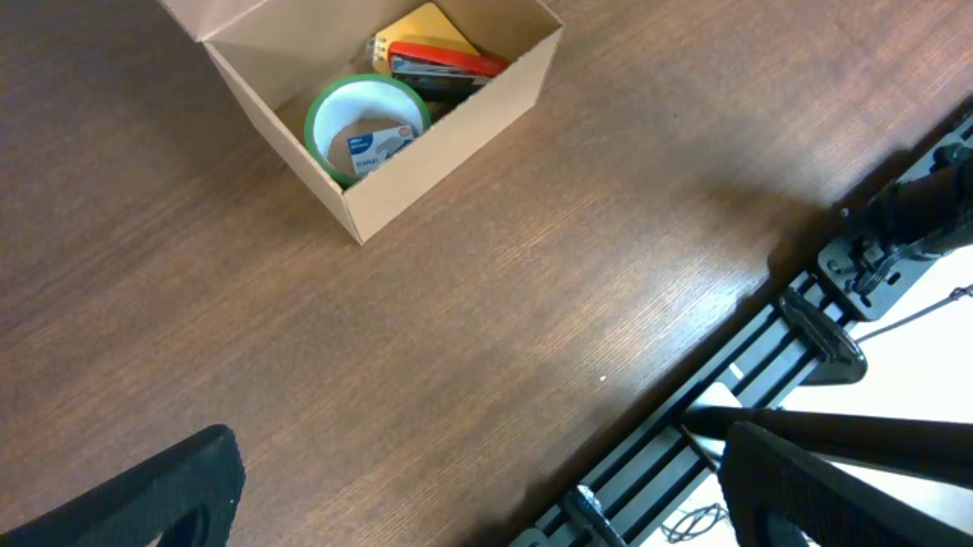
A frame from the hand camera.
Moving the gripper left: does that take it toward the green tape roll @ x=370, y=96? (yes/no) Yes
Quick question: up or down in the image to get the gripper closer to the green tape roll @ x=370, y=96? Up
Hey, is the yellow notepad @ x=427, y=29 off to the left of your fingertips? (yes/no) Yes
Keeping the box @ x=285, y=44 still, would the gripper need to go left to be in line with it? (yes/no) Yes
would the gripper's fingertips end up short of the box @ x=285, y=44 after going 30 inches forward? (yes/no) No
